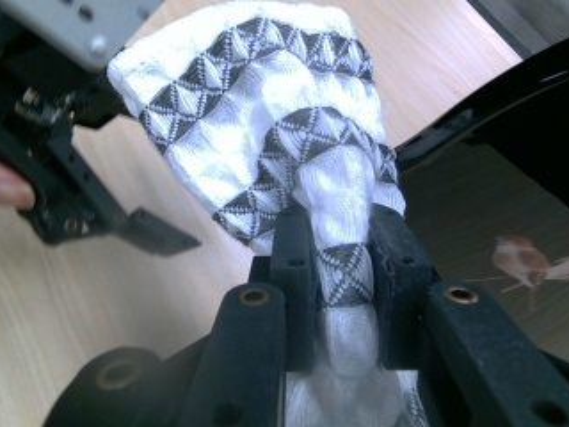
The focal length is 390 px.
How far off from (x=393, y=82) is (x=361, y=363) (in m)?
0.364

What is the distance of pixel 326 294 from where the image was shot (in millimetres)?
79

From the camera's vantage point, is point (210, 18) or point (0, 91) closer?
point (210, 18)

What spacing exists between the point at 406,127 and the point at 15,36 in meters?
0.314

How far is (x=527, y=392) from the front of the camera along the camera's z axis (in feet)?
0.151

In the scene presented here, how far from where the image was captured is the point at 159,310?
0.278 meters

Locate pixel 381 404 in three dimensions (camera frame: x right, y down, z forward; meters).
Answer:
(0.021, 0.040, 0.081)

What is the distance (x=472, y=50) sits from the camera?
0.424m

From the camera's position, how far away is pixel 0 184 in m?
0.160

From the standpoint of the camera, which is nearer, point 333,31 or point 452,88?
point 333,31

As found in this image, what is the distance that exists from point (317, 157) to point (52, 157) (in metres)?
0.142

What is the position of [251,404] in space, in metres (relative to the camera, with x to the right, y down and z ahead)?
(-0.004, 0.023, 0.047)

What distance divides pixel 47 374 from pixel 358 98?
0.268 m

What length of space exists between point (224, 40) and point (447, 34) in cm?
42.4

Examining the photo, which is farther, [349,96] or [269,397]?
[349,96]

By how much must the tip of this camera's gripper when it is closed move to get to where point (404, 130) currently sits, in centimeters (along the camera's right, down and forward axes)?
(10.2, -8.6, 25.5)

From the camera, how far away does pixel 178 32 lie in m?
0.090

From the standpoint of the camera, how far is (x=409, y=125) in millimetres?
371

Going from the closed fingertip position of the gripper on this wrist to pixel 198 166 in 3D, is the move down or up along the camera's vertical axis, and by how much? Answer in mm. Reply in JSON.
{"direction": "up", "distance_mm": 17}

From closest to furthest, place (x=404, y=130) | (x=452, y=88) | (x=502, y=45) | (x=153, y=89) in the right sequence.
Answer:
(x=153, y=89) < (x=404, y=130) < (x=452, y=88) < (x=502, y=45)

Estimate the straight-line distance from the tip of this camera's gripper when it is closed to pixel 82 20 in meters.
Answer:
0.113

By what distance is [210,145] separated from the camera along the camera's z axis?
0.298 feet

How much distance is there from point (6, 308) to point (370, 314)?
28.1 centimetres

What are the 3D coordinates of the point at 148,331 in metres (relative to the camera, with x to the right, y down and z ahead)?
(-0.094, 0.082, 0.272)

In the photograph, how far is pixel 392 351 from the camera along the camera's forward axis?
0.075m

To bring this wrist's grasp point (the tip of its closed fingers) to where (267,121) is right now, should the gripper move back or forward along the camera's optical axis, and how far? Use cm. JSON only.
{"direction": "back", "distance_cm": 2.2}

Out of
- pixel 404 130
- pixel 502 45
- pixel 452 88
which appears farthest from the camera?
pixel 502 45
